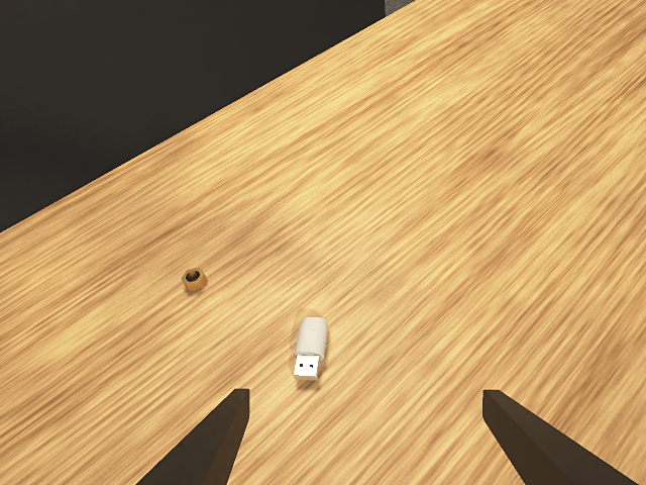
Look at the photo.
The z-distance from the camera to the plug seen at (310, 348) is 259 mm.
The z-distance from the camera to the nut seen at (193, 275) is 316 mm.
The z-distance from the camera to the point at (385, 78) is 455 mm.
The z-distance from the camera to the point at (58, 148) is 722 mm.
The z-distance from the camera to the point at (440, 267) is 296 mm.
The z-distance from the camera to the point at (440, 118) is 400 mm.
